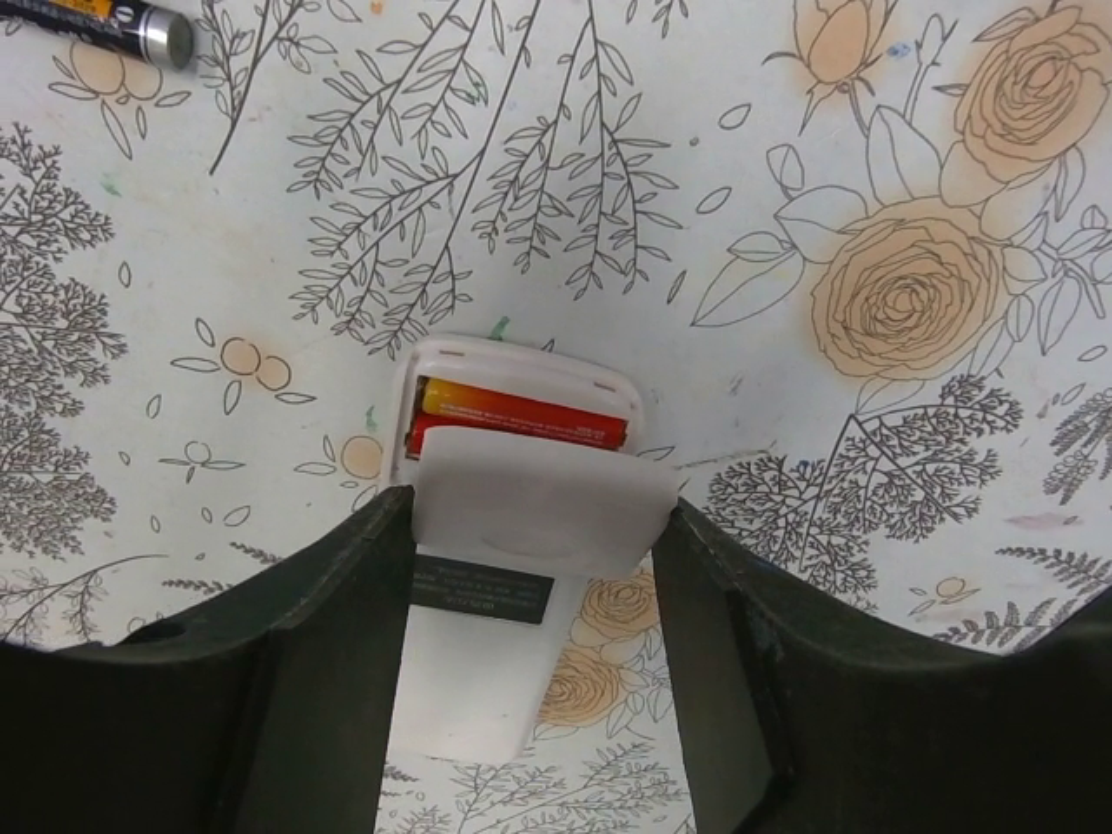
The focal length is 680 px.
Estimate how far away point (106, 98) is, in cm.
12.7
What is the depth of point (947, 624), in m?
0.194
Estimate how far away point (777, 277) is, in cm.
14.2
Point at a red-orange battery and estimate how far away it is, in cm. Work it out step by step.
Location: (473, 407)
Endpoints: (421, 396), (624, 438)
Span in pixels = sqrt((624 - 421)^2 + (438 - 396)^2) = 207 px
Physical span ≈ 4.4 cm
Depth = focal length * physical span / span in pixels = 680 * 4.4 / 207 = 14.5 cm
